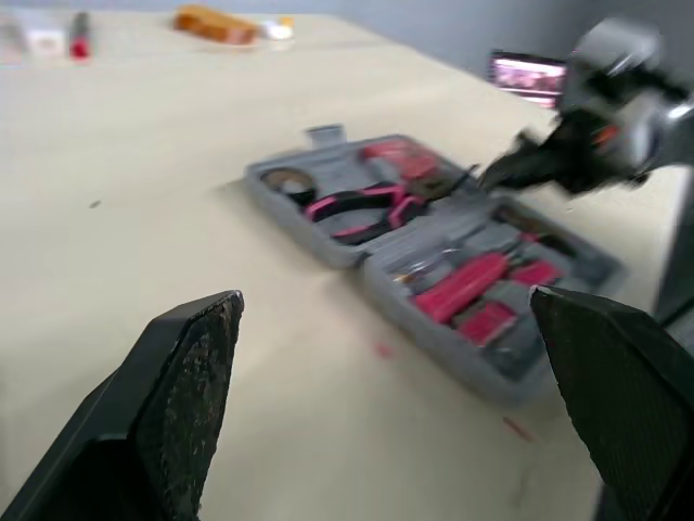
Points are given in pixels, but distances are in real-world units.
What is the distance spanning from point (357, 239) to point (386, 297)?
0.051m

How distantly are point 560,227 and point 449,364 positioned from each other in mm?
190

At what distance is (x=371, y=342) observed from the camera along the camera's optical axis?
8.71 inches

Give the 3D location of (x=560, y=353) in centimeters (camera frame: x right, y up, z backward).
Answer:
(4.5, -1.9, -9.1)

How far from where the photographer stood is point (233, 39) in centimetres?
60.9

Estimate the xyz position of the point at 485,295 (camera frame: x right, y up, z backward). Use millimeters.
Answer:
(81, -19, -257)

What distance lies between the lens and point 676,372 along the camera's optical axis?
6.1 centimetres

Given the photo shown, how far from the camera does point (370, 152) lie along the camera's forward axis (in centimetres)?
37.5

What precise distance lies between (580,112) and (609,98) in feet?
0.069

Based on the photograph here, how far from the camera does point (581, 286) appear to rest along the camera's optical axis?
29.9 centimetres

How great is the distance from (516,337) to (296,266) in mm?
132

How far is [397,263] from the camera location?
0.257m

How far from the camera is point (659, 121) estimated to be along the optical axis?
0.934 ft

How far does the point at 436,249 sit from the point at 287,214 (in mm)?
101

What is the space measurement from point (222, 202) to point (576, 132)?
262mm

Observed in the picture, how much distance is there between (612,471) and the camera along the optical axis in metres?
0.073

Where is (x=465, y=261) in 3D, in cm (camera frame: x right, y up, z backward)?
(7.7, 0.2, -28.5)

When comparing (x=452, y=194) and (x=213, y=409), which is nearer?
(x=213, y=409)

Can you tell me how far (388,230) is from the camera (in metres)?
0.285

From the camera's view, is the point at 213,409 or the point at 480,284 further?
the point at 480,284

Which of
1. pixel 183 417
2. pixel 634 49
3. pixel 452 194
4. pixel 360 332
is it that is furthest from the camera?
pixel 452 194

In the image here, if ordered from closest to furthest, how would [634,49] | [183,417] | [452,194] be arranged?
[183,417], [634,49], [452,194]

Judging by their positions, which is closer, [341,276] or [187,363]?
[187,363]
